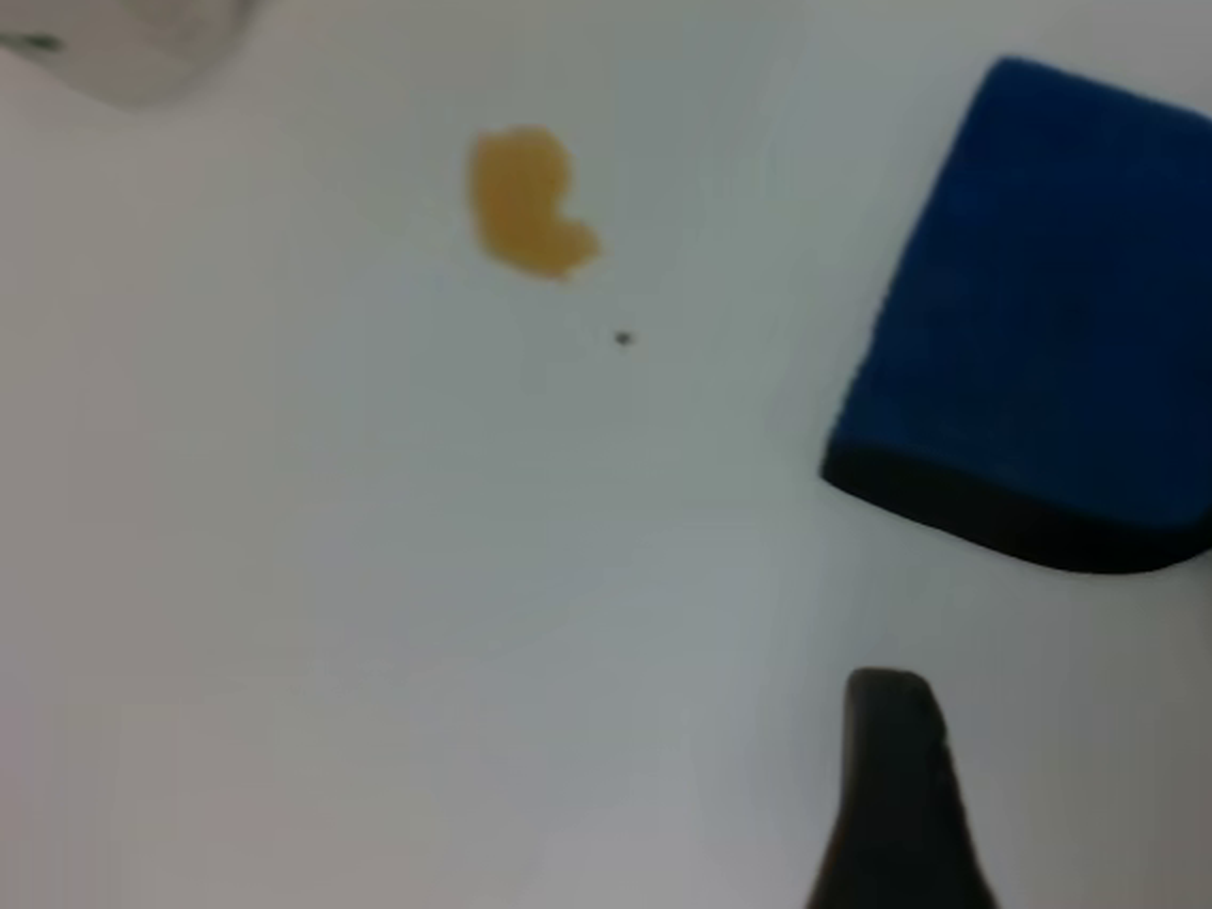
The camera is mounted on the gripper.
Question: How broad is the stain located at 519,167 in m? Leave out the unit.
Answer: 0.028

Question: Work out how far the stain located at 519,167 is from the camera's viewpoint. Report lengths in m. Leave out the unit.
Answer: 0.387

